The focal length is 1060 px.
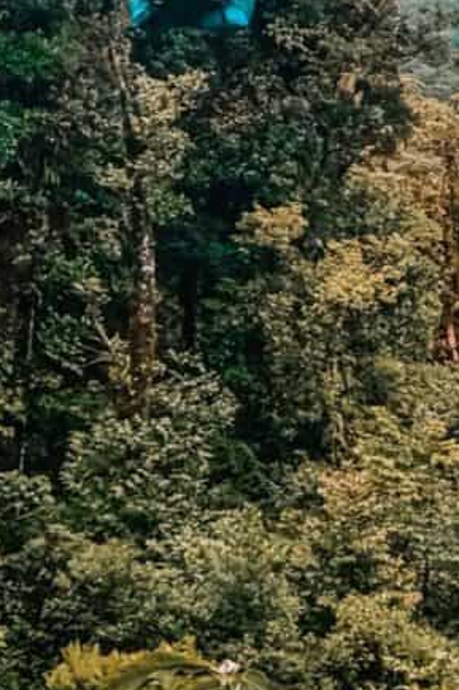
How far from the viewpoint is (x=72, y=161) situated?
9814 mm

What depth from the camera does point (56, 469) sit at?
9.98 metres

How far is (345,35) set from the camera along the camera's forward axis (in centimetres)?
1193

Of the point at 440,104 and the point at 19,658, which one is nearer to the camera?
the point at 19,658

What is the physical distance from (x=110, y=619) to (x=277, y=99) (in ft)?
19.4

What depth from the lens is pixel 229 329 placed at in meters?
11.1

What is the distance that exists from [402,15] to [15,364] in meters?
6.44

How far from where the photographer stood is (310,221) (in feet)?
37.5

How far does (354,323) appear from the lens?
35.6 ft

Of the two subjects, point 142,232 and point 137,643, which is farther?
point 142,232

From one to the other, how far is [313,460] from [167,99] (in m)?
3.80

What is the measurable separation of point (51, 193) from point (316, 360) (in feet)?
9.99

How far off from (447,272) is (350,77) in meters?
2.84

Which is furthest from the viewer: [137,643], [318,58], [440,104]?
[440,104]

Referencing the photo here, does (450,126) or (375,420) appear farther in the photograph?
(450,126)

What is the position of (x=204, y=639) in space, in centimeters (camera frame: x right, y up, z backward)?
(-15, -193, -754)

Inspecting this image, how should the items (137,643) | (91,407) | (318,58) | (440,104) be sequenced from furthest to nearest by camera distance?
(440,104) > (318,58) > (91,407) > (137,643)

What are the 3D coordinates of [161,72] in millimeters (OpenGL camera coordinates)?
(-752, 2939, -11217)

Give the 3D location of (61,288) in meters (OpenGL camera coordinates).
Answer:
(-1.55, 0.54, -9.96)

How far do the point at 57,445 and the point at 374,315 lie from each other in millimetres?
3376

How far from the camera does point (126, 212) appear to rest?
396 inches

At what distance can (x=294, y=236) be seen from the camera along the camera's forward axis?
10.7m

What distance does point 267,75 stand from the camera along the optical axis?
11.5m
